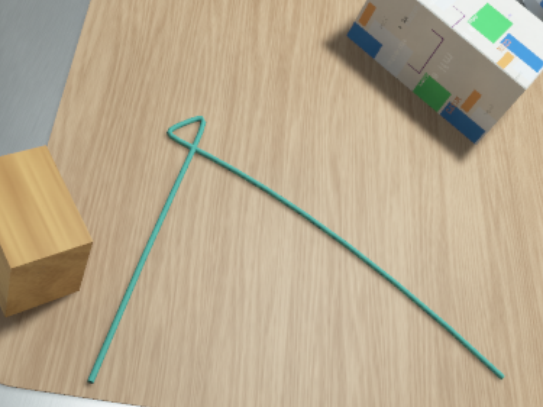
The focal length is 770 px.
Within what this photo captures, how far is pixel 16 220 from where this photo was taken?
0.34m

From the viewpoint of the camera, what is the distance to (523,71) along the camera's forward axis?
0.49 metres

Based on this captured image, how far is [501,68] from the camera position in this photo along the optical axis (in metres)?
0.48

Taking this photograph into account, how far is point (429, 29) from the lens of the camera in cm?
49.8

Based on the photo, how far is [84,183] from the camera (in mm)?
416

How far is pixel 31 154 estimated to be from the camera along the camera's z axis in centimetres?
35.6

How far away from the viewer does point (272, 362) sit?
0.40 meters

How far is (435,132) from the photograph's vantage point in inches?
20.59

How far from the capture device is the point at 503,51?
491mm
